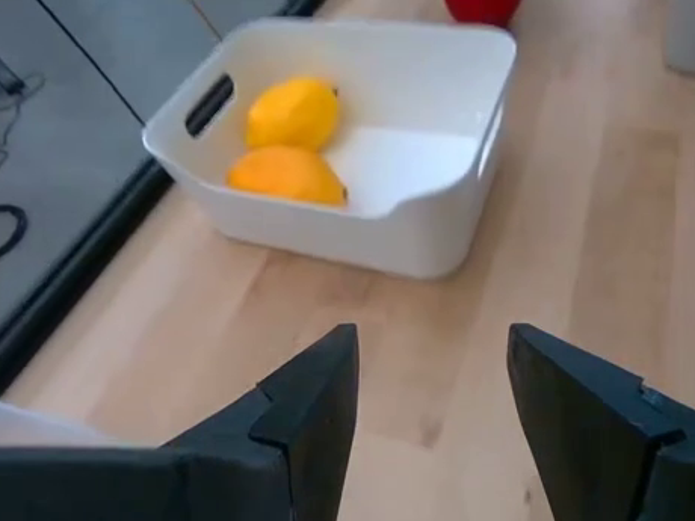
the white basket located at (355,144) camera depth - 36.7 cm
point-to-point distance pixel (515,310)–the white basket located at (355,144) - 17.8 cm
pixel (212,237) observed depth - 34.5 cm
pixel (466,319) depth - 26.4 cm
distance from pixel (466,319) to pixel (203,106) - 21.9 cm
d(pixel (654,71), pixel (405,322)) - 27.6 cm
pixel (203,106) range from camera - 33.2 cm
pixel (654,71) depth (from camera) - 34.9 cm
